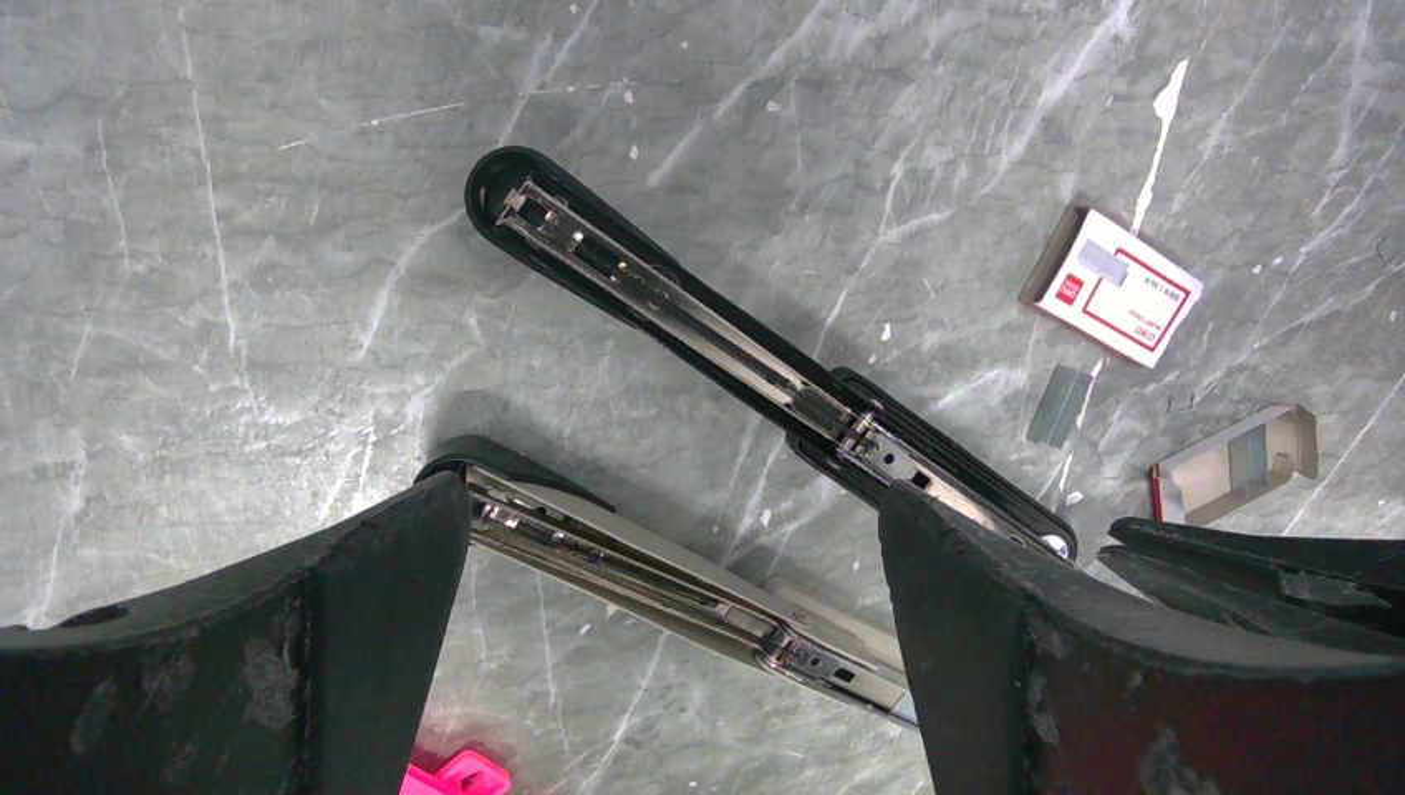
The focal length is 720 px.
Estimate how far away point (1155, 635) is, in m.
0.07
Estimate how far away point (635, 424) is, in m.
0.25
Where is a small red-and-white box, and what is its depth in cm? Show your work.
Location: (1104, 282)
Opposite edges: (1088, 334), (1140, 240)
Span in pixels = sqrt((1140 - 1088)^2 + (334 - 240)^2) = 107 px
Real span ≈ 3.9 cm
Distance = focal length * real span / span in pixels = 720 * 3.9 / 107 = 26.2 cm
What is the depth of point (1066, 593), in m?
0.09
